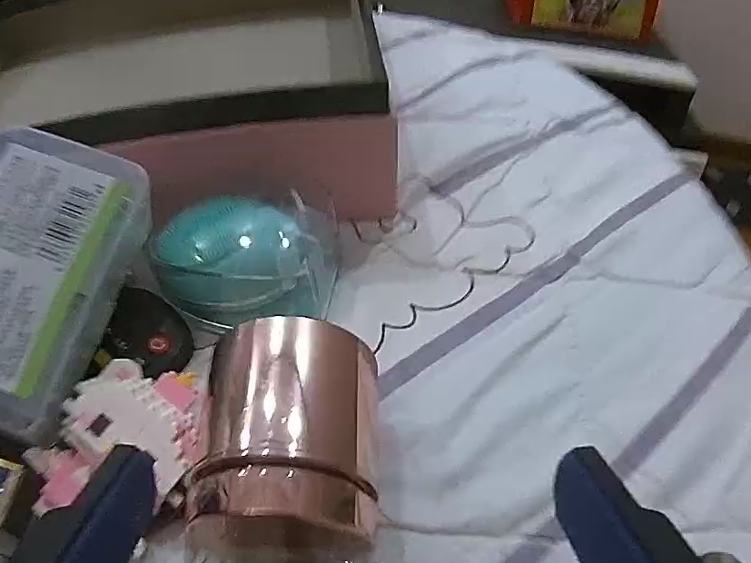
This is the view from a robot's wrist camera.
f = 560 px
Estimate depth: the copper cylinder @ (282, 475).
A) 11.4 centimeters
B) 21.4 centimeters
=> A) 11.4 centimeters
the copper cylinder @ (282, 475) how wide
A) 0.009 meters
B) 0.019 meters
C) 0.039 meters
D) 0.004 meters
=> C) 0.039 meters
